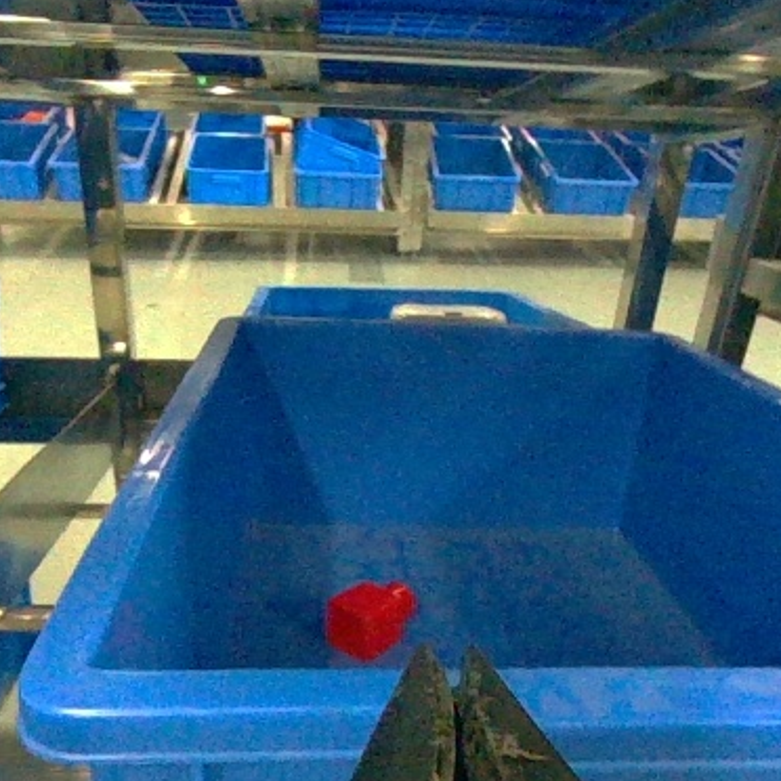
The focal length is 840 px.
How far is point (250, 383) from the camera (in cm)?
62.0
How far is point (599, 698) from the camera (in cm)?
20.5
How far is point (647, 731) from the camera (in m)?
0.199
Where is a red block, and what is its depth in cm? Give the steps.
Location: (370, 620)
Opposite edges: (324, 622), (408, 622)
Apparent size = 408 - 324 = 84 px
Physical size ≈ 5.4 cm
Depth = focal length * physical size / apparent size = 840 * 5.4 / 84 = 54.0 cm
